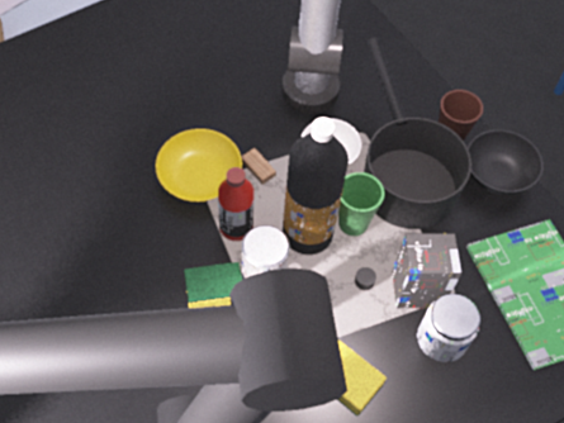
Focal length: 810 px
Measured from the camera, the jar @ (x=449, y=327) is 1.2 m away.
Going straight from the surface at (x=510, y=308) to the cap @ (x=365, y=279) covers 0.2 m.
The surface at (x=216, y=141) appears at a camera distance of 1.5 m.
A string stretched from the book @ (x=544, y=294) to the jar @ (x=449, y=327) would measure 0.2 m.
